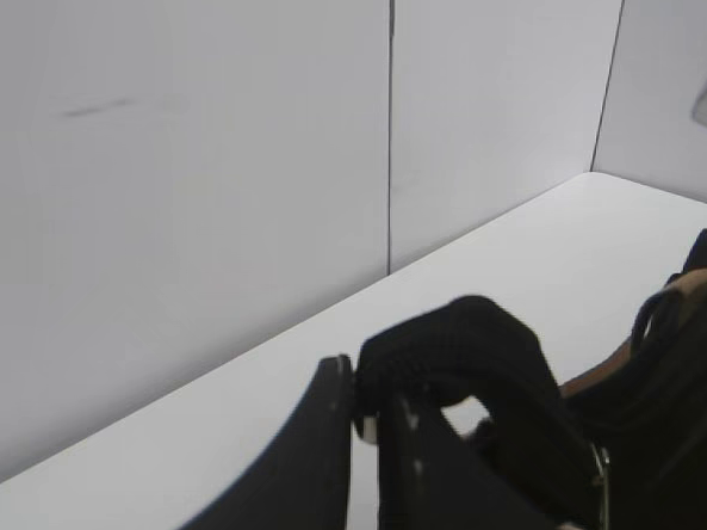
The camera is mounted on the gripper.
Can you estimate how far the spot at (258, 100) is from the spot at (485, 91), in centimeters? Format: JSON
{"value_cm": 28.8}
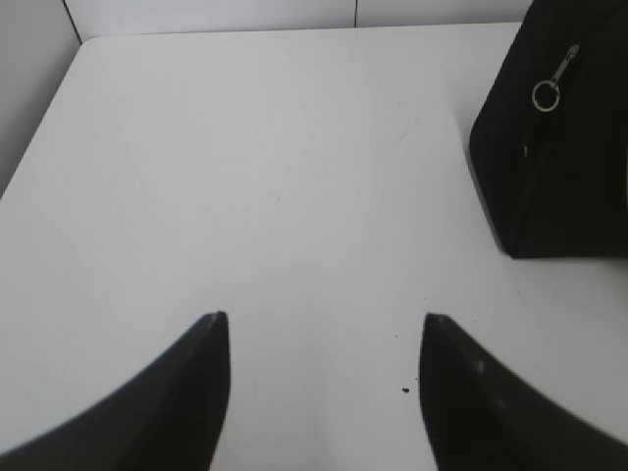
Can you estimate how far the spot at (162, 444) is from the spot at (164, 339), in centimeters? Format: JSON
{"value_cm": 27.6}
